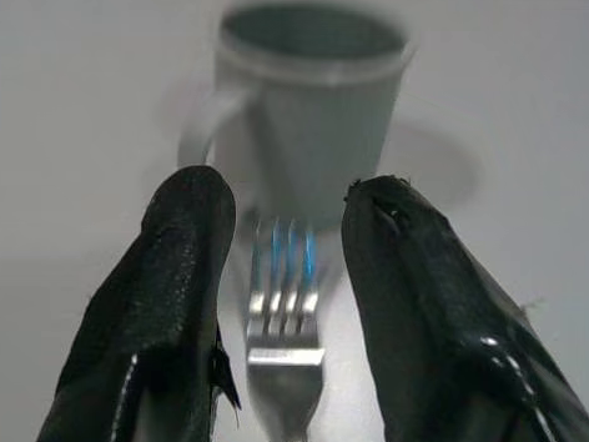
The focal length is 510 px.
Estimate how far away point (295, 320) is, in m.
0.17
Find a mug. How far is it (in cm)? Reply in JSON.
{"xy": [325, 122], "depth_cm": 18.1}
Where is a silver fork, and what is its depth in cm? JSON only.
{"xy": [283, 347], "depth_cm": 16.8}
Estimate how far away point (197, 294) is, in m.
0.07
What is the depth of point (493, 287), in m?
0.07
